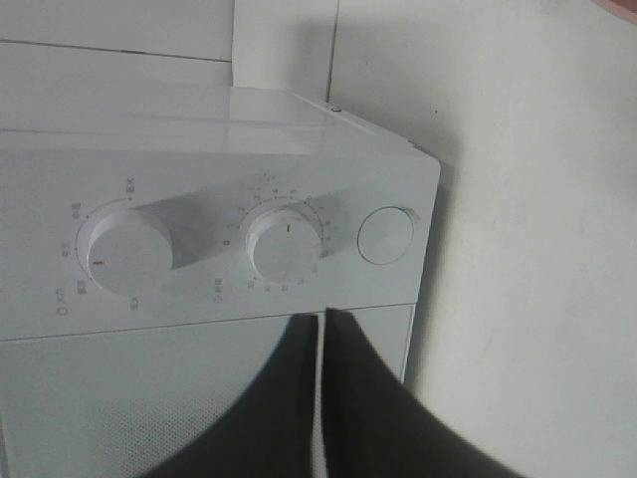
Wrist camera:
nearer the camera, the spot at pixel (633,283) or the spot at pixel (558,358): the spot at pixel (633,283)
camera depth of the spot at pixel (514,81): 25.5 centimetres
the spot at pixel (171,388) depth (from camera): 28.3 centimetres
